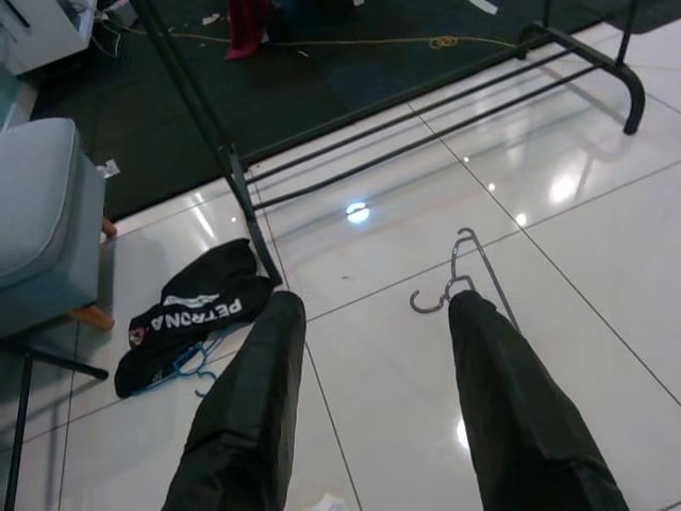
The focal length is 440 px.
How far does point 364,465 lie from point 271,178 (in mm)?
806

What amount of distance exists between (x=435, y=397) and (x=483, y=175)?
0.568m

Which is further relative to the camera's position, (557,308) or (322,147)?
(322,147)

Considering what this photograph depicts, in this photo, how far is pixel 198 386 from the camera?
891 mm

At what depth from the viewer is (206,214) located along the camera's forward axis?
1197mm

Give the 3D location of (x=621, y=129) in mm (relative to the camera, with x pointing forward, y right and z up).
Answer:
(1054, 686, 308)

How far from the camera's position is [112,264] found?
1165 millimetres

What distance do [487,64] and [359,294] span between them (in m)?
0.834

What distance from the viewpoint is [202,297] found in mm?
975

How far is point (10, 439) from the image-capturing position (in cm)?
91.4

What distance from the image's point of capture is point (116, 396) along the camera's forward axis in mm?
918

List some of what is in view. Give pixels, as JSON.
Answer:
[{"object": "hanger", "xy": [469, 272]}]

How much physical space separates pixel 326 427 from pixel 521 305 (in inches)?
17.51

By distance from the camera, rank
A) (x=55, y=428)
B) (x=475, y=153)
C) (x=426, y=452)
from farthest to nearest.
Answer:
(x=475, y=153)
(x=55, y=428)
(x=426, y=452)

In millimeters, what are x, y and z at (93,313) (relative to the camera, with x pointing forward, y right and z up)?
(987, -585, -139)

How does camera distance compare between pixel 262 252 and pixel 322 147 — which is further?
pixel 322 147

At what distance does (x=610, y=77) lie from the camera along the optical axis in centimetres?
117.3

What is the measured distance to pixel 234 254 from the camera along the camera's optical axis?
1.035 metres
